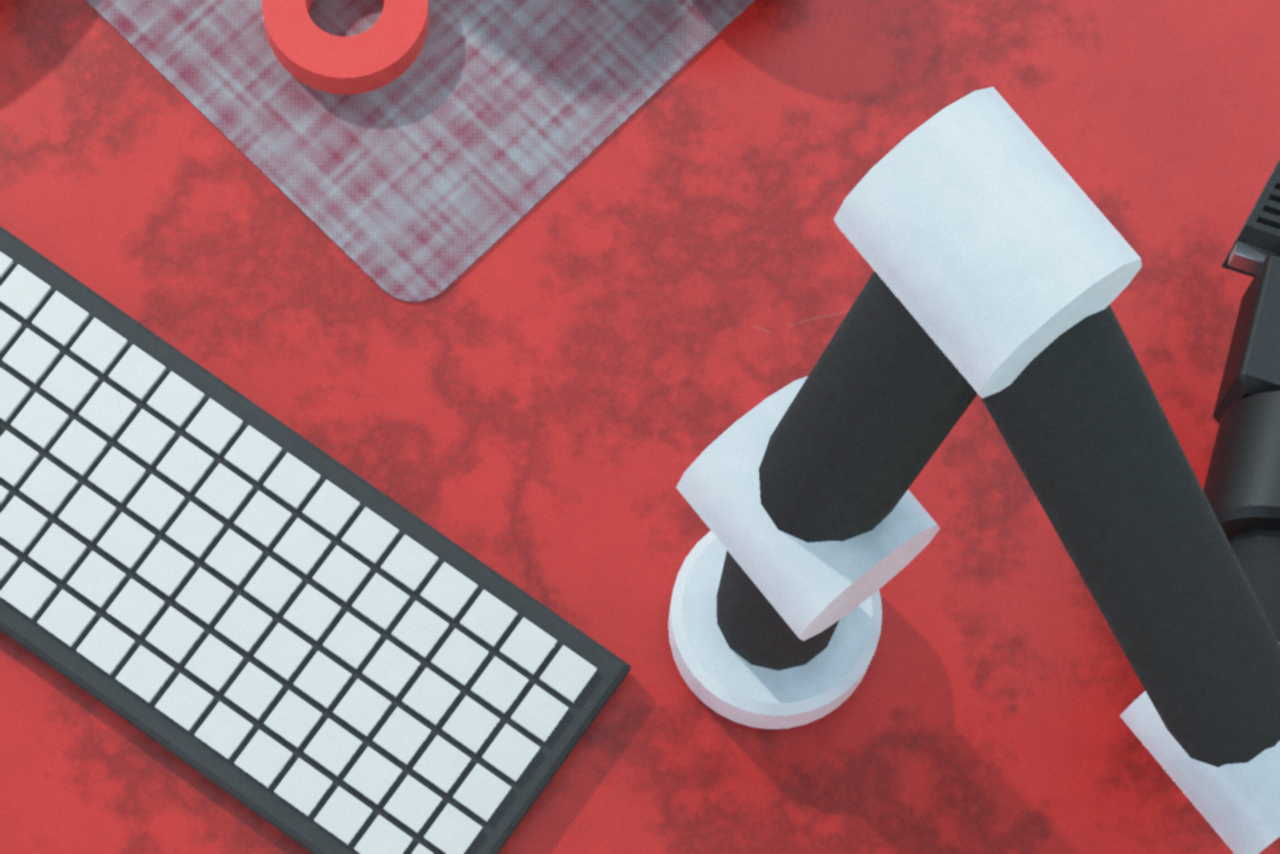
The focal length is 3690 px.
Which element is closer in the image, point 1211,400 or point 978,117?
point 978,117

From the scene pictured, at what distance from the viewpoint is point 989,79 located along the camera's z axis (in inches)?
59.74

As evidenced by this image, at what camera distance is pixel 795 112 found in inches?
59.48

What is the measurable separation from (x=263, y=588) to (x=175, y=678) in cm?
4.8

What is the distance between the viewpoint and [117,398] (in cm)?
145.2

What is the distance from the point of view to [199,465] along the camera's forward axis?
144.5cm

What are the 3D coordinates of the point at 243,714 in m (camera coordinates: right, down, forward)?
(-0.153, 0.111, 1.422)

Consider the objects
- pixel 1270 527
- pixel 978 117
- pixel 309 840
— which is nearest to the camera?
pixel 978 117

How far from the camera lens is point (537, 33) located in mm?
1515

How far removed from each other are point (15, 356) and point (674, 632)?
0.283 meters

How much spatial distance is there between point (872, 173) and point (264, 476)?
0.448 meters

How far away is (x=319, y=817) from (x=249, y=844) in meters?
0.033

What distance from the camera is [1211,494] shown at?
1.326 meters

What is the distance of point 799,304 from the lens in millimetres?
1489

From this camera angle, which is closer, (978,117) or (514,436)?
(978,117)

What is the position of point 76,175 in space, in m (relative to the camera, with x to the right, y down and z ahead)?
(-0.228, -0.102, 1.494)

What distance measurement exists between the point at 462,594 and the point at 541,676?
45 millimetres

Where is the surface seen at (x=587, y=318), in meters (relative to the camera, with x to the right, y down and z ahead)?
(-0.021, -0.044, 1.484)

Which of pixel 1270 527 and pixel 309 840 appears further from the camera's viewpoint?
pixel 309 840

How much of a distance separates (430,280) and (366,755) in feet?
0.651

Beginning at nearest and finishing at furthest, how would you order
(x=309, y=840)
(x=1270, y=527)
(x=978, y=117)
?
(x=978, y=117) < (x=1270, y=527) < (x=309, y=840)

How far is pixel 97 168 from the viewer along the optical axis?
58.86 inches

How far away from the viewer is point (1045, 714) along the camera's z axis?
1.446 m
